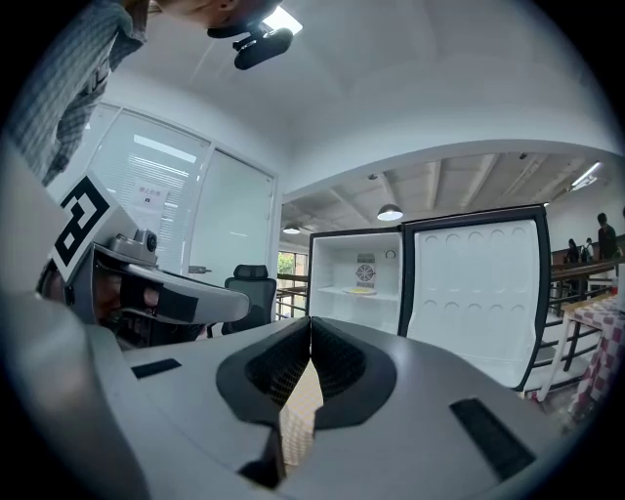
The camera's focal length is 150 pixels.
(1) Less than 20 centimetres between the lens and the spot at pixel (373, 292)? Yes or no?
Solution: no
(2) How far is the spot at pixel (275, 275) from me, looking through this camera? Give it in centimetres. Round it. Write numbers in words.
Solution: one hundred eighty-nine centimetres
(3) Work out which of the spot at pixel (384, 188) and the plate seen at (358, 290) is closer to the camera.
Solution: the plate seen at (358, 290)
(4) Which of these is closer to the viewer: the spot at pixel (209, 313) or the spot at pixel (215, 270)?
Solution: the spot at pixel (209, 313)
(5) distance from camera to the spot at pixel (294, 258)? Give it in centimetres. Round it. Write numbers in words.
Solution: four hundred seventy-four centimetres
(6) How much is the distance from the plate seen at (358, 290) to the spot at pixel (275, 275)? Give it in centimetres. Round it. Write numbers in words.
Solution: one hundred forty-seven centimetres
